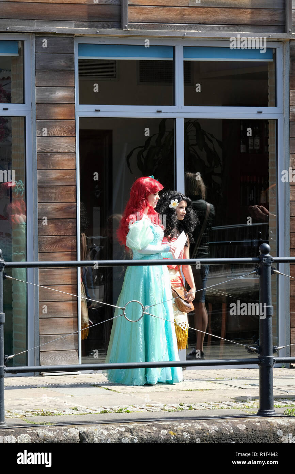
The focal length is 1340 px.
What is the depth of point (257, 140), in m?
14.898
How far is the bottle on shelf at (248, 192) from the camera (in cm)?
1493.7
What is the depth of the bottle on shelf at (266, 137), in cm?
1490.6
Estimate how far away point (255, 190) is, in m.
14.953
